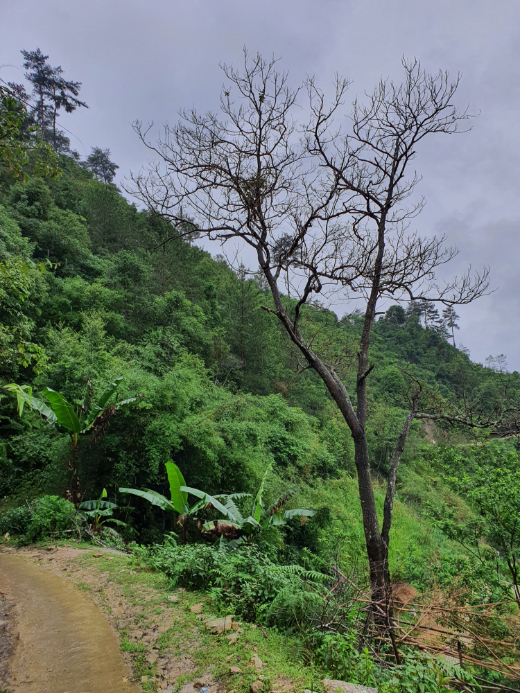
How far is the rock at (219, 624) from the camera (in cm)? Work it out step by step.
Edges: (205, 626), (233, 618)
Real size ≈ 29.4 cm
Size in the image = √((233 − 205)² + (626 − 618)²) = 29 px
Focal length ≈ 350 px
Distance from the camera = focal length × real size ÷ size in the image = 350 × 29.4 ÷ 29 = 354.8 cm
